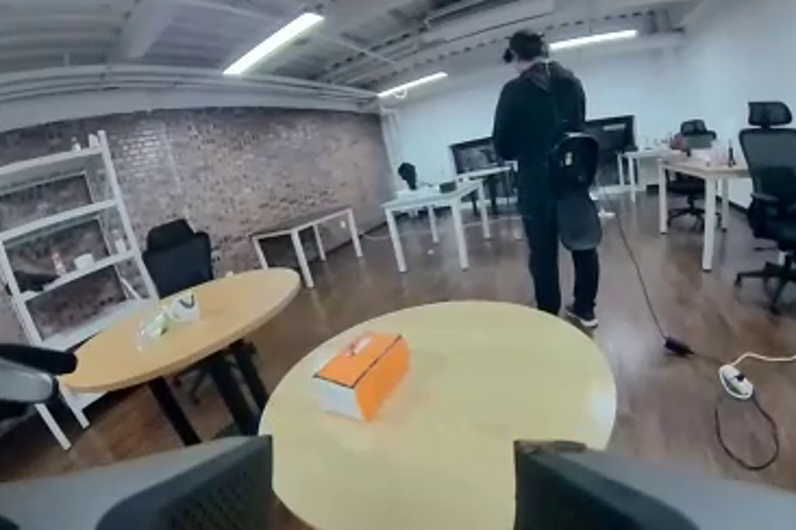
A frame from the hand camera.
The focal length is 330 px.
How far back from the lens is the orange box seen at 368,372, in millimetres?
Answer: Approximately 471 mm.
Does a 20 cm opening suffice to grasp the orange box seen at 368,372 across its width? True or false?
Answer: True.
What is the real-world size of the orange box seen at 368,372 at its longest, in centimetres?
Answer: Approximately 15.9 cm.
